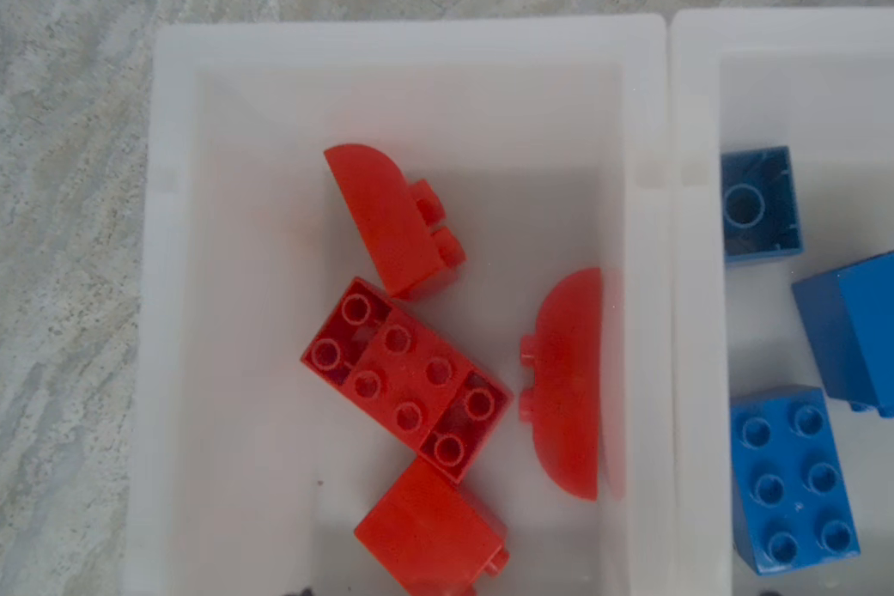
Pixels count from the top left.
Suppose a calibration error shifted a marker from the blue brick at 793,511 to the red lego at 432,532. In which direction is the shift, right or left?
1: left 2: right
1
Suppose the frame were flipped horizontally; would the red lego at 432,532 then be leftward of the blue brick at 793,511?
1: yes 2: no
2
